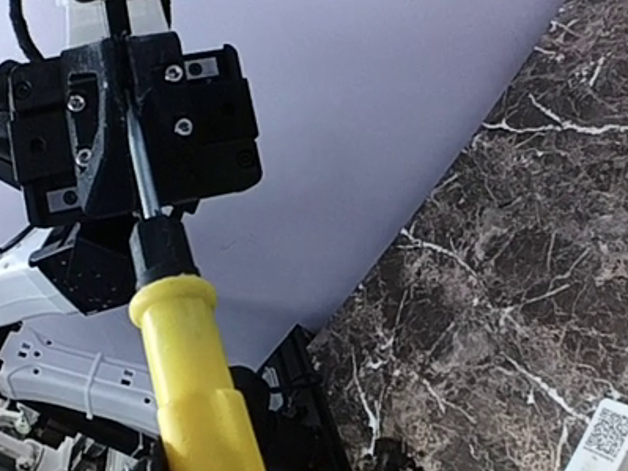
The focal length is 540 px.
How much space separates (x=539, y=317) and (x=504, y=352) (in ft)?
0.13

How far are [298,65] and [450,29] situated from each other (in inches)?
7.86

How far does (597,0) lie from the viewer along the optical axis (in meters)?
0.53

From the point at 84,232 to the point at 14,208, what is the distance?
364mm

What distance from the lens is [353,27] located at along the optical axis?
0.59 m

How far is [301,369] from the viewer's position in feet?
2.11

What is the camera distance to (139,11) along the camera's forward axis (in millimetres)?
206

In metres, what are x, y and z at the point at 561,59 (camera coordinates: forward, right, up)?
(0.542, 0.281, 0.193)

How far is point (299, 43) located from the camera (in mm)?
588

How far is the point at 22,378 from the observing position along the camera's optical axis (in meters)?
0.43

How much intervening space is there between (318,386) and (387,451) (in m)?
0.16

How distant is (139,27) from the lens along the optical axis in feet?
0.68

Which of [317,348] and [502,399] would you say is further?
[317,348]

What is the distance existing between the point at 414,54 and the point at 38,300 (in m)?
0.50

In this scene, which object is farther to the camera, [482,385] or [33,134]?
[482,385]

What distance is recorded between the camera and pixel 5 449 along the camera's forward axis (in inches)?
43.47

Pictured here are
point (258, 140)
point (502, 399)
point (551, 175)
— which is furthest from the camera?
point (258, 140)

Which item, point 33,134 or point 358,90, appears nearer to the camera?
point 33,134

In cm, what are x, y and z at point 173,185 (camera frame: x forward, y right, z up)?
(19.3, -5.1, 1.8)

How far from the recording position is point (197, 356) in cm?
9.4

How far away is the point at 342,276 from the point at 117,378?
344 millimetres

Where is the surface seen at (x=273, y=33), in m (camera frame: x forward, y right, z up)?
(0.577, -0.044, 0.227)

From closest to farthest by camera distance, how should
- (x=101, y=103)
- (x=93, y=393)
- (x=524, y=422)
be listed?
(x=101, y=103)
(x=524, y=422)
(x=93, y=393)
